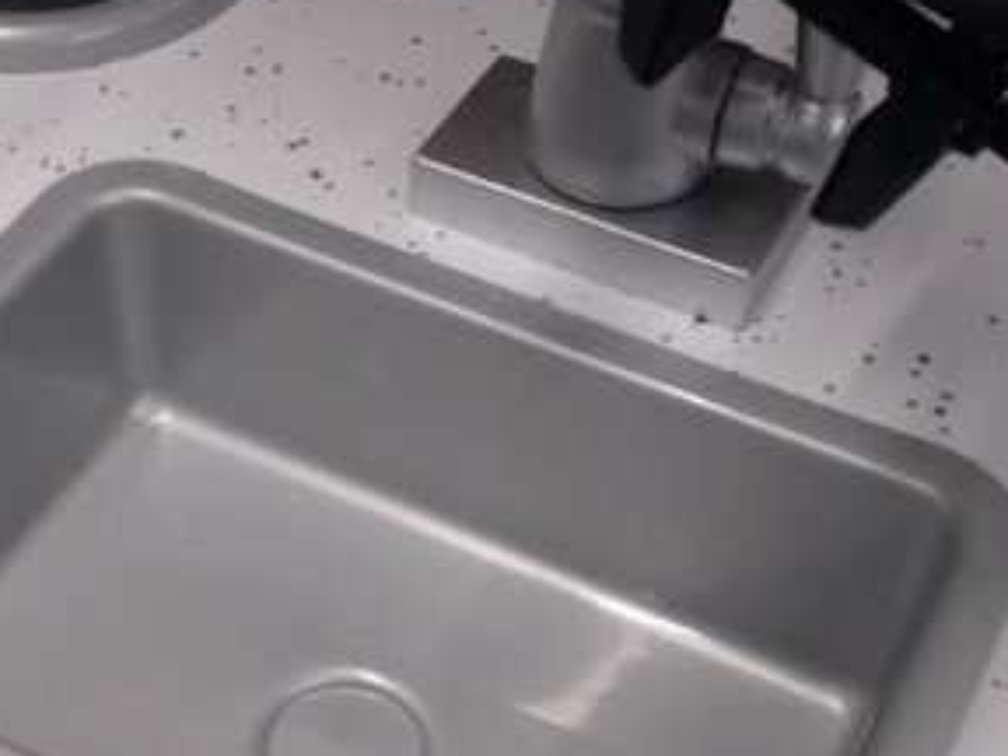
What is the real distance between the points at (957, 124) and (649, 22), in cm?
6.9
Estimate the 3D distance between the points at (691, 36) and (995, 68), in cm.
7.9
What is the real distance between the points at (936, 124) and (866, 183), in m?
0.026
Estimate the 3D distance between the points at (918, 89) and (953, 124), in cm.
1.2
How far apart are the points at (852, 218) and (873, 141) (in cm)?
2.3
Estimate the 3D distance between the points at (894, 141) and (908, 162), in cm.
0.5
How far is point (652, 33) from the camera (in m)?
0.449
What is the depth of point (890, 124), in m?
0.415
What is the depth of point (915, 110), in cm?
40.8
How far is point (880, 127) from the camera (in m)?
0.418
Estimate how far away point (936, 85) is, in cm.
40.5
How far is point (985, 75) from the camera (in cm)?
40.4
